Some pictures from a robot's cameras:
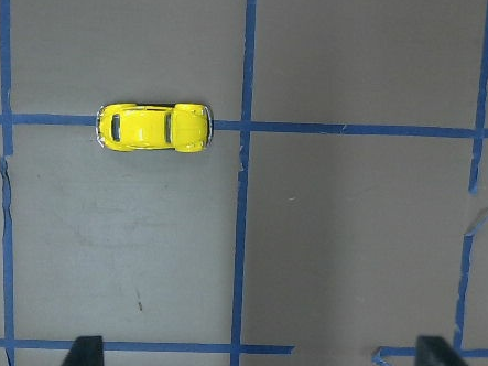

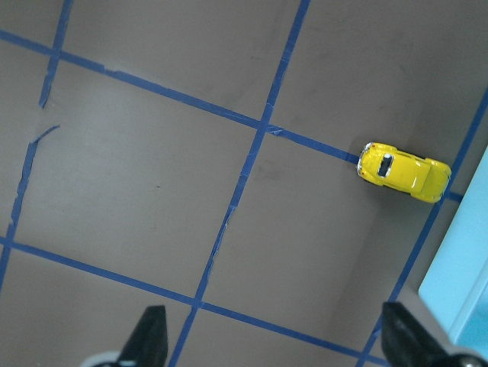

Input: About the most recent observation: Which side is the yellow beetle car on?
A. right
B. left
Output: A
